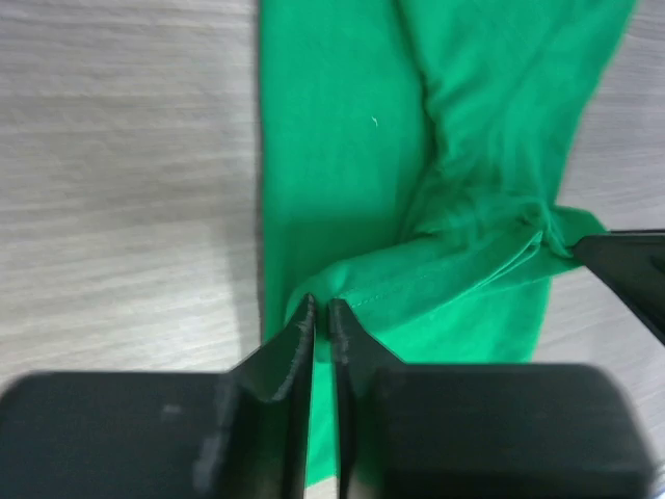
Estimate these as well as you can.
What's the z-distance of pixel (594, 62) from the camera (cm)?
23.2 cm.

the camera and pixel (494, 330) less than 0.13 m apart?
No.

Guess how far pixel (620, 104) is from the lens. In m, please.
0.262 m.

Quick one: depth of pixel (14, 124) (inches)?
5.4 in.

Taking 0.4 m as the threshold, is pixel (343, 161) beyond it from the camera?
No.

